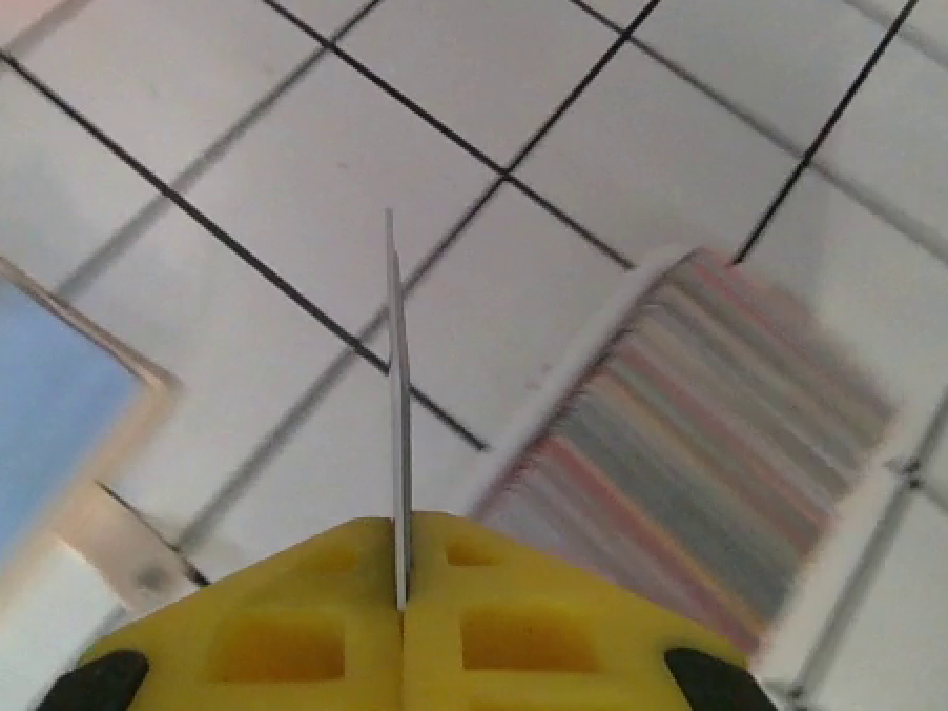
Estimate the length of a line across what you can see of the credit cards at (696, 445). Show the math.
True size ~ 8.8 cm
Edge pixels: (574, 374), (828, 522)
Size in pixels = sqrt((828 - 574)**2 + (522 - 374)**2) = 294 px
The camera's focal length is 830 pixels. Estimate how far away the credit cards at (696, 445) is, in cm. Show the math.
Depth = focal length * true size / size in pixels = 830 * 8.8 / 294 = 24.8 cm
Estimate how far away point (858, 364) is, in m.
0.337
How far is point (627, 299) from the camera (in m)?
0.295
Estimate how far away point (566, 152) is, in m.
0.364
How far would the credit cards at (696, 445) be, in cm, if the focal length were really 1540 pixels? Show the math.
Depth = focal length * true size / size in pixels = 1540 * 8.8 / 294 = 46.1 cm
